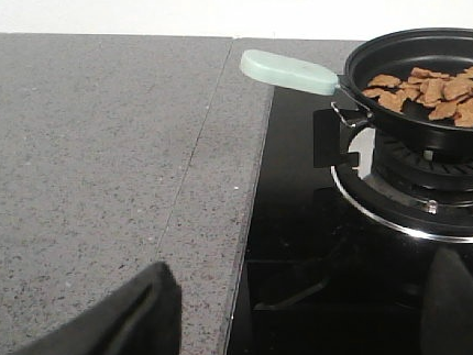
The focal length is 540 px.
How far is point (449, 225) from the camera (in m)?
0.37
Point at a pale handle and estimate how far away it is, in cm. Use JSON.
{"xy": [265, 66], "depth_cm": 32.7}
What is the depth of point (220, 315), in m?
0.33
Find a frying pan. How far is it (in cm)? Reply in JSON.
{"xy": [447, 50], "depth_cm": 45.6}
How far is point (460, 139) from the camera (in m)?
0.33
